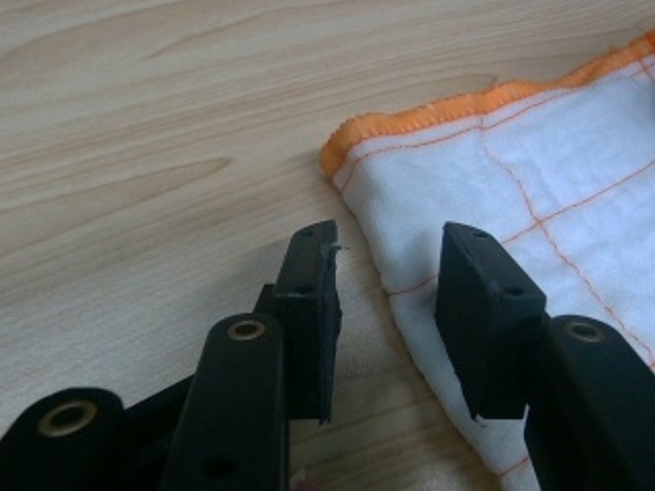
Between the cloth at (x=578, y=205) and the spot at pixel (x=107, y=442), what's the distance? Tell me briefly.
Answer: Straight line: 0.115 m.
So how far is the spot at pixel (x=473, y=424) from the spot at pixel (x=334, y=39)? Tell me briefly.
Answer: Around 0.130 m, point to point.
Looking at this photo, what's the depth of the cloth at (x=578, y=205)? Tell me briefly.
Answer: Roughly 0.113 m from the viewpoint.
